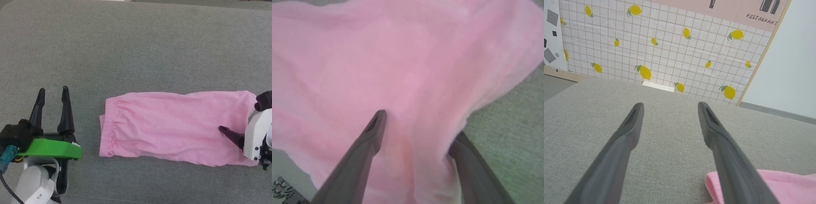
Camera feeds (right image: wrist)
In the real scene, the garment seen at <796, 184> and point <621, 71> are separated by 97 cm, point to point.
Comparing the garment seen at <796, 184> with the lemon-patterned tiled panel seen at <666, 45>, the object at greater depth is the lemon-patterned tiled panel.
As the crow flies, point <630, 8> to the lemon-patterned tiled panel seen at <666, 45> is 28 cm.
